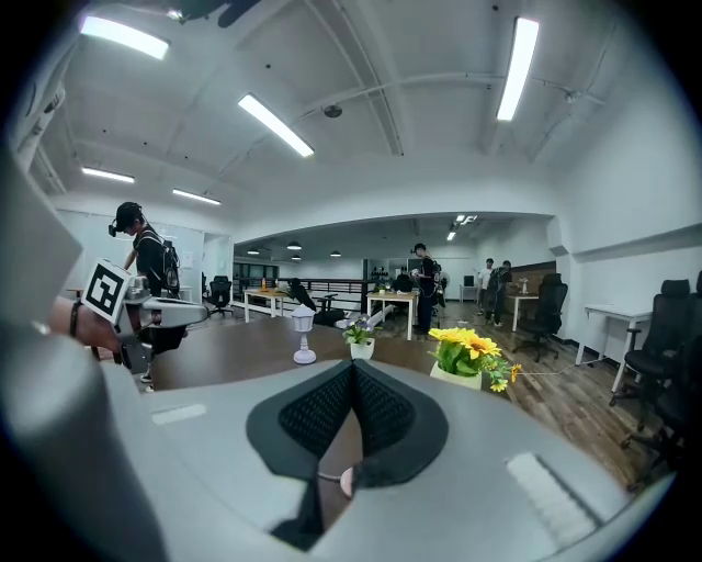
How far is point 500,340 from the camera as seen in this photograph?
83.52 inches

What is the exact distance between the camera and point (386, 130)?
206.7 cm

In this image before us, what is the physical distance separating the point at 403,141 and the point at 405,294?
273.6 cm

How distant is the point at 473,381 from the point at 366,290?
2.81m

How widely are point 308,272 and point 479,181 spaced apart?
5132mm

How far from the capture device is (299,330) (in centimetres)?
49.7

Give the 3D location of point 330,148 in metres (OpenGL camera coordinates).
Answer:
(-0.425, 2.421, -2.607)

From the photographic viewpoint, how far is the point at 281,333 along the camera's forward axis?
30.48 inches

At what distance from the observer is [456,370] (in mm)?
292

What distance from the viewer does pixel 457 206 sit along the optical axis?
88.13 inches

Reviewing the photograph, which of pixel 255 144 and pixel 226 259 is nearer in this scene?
pixel 255 144

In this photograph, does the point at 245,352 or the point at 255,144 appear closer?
the point at 245,352

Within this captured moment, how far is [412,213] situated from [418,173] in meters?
0.74

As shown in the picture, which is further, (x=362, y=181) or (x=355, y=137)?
(x=362, y=181)

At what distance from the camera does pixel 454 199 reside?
225.4cm

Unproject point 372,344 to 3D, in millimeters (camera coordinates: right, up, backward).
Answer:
(62, -216, -519)

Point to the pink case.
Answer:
[348, 480]

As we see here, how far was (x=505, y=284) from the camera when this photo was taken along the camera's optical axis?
108.30 inches
